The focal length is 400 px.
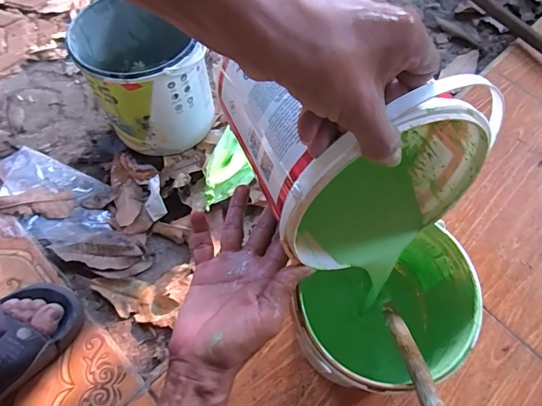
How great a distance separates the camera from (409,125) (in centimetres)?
24.6

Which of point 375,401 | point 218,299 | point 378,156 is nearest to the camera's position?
point 378,156

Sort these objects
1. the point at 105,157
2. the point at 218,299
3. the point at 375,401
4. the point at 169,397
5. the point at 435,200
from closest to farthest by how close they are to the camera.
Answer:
the point at 169,397 < the point at 218,299 < the point at 435,200 < the point at 375,401 < the point at 105,157

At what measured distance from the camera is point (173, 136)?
2.180ft

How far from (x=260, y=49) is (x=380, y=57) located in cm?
6.5

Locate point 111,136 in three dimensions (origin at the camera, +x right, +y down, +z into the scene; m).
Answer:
(-0.275, -0.116, 0.727)

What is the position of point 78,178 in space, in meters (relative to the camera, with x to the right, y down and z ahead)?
(-0.315, -0.042, 0.693)

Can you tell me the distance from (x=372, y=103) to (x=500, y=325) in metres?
0.494

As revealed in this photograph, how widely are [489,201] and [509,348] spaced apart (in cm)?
22.8

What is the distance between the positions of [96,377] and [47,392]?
58 millimetres

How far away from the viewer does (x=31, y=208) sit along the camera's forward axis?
2.116ft

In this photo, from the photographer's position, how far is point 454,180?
1.192 ft

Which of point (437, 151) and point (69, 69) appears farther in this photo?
point (69, 69)

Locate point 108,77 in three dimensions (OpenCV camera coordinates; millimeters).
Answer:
(-212, -166, 547)

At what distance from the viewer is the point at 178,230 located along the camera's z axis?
2.086 ft

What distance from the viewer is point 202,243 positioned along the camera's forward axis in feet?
1.236

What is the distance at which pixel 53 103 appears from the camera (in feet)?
2.515

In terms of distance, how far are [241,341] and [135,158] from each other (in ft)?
1.580

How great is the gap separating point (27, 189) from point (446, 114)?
65.2cm

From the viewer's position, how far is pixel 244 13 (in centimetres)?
16.5

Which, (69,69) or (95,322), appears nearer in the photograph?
(95,322)

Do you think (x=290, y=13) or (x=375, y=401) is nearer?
(x=290, y=13)

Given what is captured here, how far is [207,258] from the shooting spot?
375 millimetres
